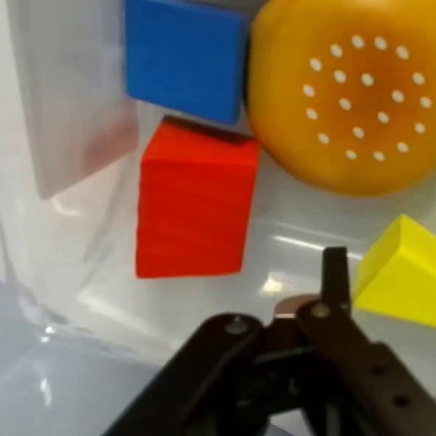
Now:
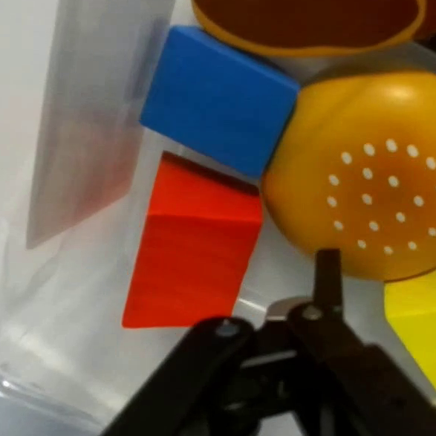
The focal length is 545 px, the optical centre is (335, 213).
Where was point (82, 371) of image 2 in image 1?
[124, 313]
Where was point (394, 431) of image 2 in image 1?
on the gripper
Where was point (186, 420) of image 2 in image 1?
on the gripper
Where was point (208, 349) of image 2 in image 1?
on the gripper
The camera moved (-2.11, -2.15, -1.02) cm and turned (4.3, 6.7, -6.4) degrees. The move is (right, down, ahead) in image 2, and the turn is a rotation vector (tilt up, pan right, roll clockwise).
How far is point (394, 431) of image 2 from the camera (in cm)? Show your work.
Same point in image 1: it moves with the camera, so can't triangulate
Depth ≈ 7.9 cm
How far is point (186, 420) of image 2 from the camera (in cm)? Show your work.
Same point in image 1: it moves with the camera, so can't triangulate
Depth ≈ 8.9 cm
